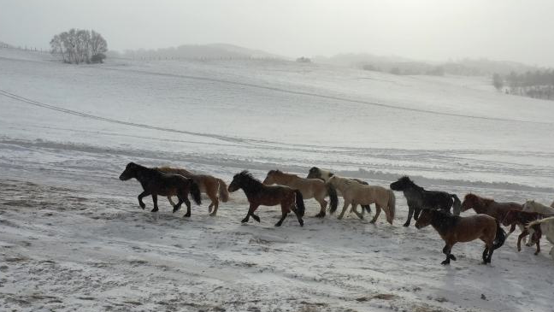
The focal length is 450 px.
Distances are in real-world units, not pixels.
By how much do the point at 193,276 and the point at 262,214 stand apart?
15.5 ft

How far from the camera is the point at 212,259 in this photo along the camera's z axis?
776 centimetres

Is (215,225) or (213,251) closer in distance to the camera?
(213,251)

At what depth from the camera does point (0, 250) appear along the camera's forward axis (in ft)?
24.1

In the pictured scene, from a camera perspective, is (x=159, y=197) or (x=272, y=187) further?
(x=159, y=197)

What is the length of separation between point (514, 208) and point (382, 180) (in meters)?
7.07

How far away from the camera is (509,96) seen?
7960cm

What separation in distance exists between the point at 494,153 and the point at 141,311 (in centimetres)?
2835

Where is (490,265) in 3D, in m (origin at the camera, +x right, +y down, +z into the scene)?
(4.09, 2.10, 8.59)

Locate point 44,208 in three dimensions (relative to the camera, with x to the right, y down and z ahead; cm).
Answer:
(-520, 117, 1011)

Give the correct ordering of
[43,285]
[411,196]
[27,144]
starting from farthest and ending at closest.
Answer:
[27,144], [411,196], [43,285]

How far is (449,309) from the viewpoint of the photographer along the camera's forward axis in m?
6.50

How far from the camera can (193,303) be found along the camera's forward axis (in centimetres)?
615

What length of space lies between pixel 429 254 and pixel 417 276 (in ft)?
4.66

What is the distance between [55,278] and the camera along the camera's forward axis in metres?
6.55

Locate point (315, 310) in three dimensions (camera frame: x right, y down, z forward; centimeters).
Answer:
(53, 211, 612)

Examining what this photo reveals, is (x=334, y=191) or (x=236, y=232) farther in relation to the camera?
(x=334, y=191)

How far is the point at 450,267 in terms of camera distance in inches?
327

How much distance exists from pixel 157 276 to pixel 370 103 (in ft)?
164

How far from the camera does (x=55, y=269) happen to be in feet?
22.3

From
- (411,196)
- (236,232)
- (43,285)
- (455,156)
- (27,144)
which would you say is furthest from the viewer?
(455,156)

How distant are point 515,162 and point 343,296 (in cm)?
2234

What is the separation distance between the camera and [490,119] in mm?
50647
